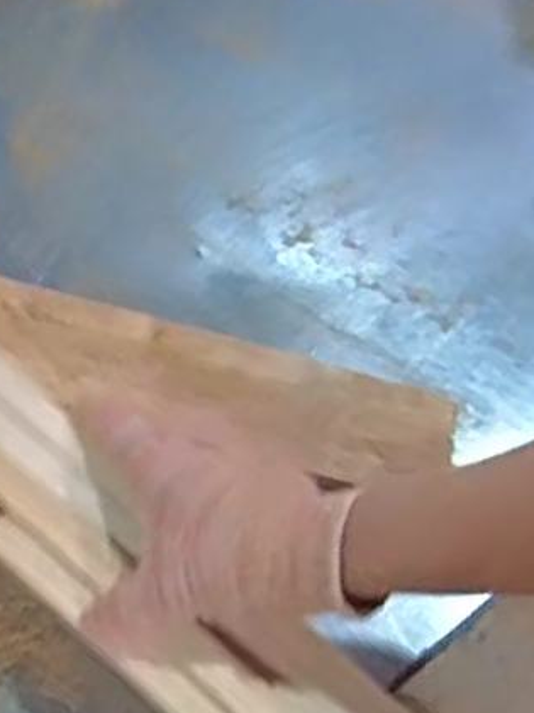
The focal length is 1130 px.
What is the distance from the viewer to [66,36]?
807mm

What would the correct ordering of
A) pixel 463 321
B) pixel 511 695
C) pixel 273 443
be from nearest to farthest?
pixel 273 443, pixel 463 321, pixel 511 695

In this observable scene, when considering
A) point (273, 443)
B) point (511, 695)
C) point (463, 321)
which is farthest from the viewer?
point (511, 695)

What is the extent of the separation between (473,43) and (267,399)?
14.18 inches

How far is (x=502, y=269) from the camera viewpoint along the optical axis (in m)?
0.766

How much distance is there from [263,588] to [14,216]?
347 mm

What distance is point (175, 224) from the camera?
75.3 cm

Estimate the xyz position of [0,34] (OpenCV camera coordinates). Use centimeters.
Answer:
(-19.2, -23.3, 79.8)

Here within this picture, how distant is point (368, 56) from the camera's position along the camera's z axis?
0.837m

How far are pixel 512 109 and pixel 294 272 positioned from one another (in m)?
0.220

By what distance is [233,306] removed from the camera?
2.400 feet

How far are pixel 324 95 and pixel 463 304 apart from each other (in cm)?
18.5

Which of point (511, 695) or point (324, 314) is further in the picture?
point (511, 695)

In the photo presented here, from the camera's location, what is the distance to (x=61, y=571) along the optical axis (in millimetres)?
563

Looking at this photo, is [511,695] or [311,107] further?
[511,695]

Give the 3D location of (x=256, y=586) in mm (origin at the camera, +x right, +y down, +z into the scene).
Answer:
(-5, 102, 505)

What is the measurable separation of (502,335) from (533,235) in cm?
8.2

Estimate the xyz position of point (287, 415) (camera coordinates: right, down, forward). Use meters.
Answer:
(0.011, 0.035, 0.678)

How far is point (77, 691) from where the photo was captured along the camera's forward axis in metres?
0.615

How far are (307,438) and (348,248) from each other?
15.0cm

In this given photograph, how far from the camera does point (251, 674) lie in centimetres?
55.0

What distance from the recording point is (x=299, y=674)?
56.2 cm

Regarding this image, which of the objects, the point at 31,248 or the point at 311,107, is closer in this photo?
the point at 31,248
